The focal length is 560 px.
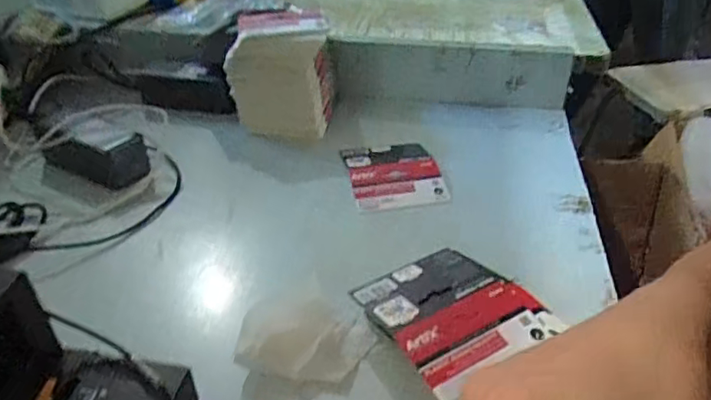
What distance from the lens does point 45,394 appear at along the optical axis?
1.162 ft

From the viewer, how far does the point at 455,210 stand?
57.5 cm

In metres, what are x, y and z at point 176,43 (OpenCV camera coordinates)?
(-0.244, -0.215, 0.779)

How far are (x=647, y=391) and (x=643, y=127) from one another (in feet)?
3.795

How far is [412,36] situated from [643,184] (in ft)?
1.361

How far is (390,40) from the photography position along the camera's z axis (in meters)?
0.766

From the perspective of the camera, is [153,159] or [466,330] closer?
[466,330]

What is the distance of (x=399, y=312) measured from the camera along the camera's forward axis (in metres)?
0.407

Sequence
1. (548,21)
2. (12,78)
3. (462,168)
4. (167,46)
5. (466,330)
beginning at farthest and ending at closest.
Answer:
(548,21) → (167,46) → (12,78) → (462,168) → (466,330)

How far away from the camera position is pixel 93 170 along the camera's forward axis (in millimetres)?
620

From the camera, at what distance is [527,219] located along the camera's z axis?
0.568 metres

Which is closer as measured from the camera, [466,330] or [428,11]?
[466,330]

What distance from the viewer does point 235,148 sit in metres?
0.683

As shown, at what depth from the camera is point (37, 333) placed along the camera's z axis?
357mm

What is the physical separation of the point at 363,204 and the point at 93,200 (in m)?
0.288

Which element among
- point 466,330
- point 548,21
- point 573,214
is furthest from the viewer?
point 548,21

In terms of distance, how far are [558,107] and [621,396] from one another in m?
0.648

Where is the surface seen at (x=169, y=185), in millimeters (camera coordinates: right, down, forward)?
(-207, -16, 637)

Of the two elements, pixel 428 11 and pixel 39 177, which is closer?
pixel 39 177

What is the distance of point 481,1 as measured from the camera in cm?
97.0

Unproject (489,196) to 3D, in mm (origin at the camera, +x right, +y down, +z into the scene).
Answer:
(145, -4, 599)

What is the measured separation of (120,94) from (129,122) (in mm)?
171

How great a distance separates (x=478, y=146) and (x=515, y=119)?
0.087 m
